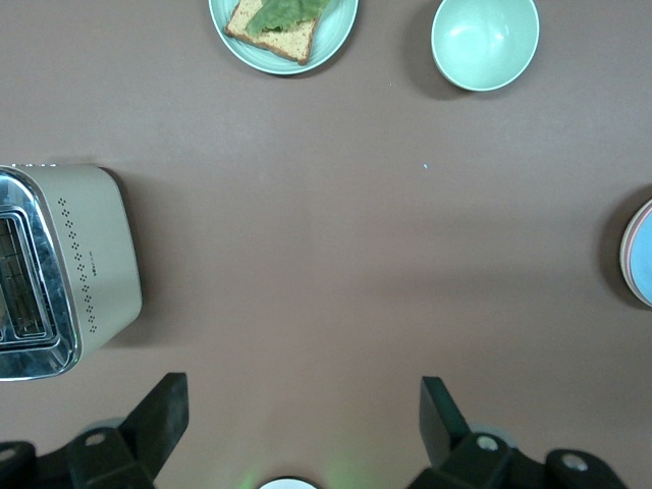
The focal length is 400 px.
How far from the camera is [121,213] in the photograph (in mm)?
572

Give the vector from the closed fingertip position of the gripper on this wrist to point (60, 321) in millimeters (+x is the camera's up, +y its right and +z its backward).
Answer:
(-21, -300, -287)

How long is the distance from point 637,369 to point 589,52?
498 mm

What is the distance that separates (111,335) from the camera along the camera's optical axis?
537 mm

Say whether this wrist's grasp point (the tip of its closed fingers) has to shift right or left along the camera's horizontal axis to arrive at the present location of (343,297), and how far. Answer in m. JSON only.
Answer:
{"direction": "right", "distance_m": 0.033}

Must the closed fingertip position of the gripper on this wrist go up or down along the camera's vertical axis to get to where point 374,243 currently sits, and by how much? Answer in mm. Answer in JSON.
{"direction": "up", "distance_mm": 70}

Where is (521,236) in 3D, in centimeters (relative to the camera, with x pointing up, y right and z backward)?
(1.8, 29.2, -59.8)

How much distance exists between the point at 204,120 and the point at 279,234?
0.199 m

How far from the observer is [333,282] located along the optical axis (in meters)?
0.617

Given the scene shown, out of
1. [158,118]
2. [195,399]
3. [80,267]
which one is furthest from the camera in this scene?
[195,399]

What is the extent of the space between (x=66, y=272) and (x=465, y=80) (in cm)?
55.4

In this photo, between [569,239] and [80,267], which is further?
[569,239]

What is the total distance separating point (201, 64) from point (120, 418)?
0.591 meters

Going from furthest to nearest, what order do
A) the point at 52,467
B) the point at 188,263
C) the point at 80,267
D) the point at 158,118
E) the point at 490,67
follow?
the point at 188,263
the point at 158,118
the point at 490,67
the point at 80,267
the point at 52,467

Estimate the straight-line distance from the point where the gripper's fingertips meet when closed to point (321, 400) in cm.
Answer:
53.0

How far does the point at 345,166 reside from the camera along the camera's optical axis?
58.1cm

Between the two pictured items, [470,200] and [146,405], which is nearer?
[146,405]

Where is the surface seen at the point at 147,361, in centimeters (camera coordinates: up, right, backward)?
(-18.6, -30.1, -65.0)

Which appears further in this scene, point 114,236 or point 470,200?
point 470,200

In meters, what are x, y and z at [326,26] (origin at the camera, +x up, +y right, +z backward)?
(0.302, -0.004, -0.534)

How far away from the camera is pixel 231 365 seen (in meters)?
0.649

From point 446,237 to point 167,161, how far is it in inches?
17.09

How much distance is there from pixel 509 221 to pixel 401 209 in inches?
6.49

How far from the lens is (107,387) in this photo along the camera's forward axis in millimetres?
661

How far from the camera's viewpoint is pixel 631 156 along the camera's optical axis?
1.878ft

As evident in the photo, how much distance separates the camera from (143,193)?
0.594 metres

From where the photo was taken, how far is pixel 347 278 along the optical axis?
0.615 metres
